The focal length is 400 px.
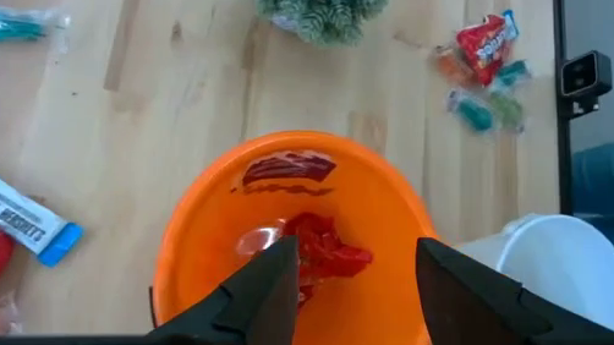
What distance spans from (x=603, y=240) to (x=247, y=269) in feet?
1.118

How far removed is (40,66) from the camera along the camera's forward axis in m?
0.329

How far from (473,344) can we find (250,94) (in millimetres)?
330

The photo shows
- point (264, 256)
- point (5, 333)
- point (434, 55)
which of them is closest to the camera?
point (264, 256)

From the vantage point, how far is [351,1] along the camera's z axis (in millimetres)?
311

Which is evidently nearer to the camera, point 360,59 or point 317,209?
point 317,209

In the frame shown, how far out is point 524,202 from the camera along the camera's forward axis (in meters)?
0.438

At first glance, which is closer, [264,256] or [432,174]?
[264,256]

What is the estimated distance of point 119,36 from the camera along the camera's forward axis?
351 millimetres

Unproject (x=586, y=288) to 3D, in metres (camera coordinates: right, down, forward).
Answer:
(0.248, 0.102, 0.335)

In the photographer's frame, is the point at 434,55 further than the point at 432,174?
Yes

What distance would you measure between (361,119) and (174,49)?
18.7 cm

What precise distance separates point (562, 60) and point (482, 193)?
0.743 feet

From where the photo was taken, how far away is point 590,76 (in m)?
0.446

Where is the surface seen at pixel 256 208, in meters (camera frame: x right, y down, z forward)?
(-0.041, 0.029, 0.321)

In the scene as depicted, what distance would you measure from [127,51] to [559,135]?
483 mm

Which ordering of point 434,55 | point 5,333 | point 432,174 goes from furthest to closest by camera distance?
point 434,55, point 432,174, point 5,333

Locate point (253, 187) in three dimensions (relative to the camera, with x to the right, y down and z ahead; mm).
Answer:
(-38, 11, 285)

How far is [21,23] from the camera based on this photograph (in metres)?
0.325

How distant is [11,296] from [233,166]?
0.206m

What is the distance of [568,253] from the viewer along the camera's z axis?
0.339 meters

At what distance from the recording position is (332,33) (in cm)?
33.1

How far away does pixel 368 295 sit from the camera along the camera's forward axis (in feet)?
0.967
